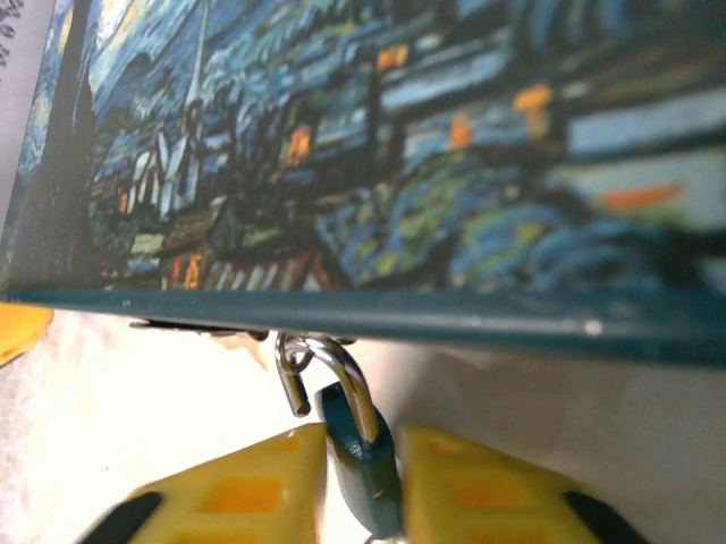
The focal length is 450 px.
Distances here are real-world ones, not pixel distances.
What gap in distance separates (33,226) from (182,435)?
11.6cm

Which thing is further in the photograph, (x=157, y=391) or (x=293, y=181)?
(x=157, y=391)

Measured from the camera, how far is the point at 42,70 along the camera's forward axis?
0.119 meters

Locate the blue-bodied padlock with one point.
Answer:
(364,476)

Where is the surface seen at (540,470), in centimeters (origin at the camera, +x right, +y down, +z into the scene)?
(2.8, 3.1, 7.0)

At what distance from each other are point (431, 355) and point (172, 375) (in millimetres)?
133

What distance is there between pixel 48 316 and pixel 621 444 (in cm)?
20.7

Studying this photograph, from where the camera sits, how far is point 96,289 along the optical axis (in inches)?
2.41

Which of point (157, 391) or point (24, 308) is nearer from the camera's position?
point (24, 308)

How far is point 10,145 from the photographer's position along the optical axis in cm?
54.2

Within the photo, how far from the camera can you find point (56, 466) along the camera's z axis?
27.1 centimetres

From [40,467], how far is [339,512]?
27.3 centimetres

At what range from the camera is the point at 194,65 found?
5.3cm

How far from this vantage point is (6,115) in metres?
0.536

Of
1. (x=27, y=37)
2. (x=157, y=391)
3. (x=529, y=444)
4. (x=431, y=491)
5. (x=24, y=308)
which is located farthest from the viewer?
(x=27, y=37)

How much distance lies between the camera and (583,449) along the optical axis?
0.278 ft

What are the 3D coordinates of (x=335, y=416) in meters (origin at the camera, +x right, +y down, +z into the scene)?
(-0.005, 0.027, 0.087)

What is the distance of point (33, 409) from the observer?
1.058 feet
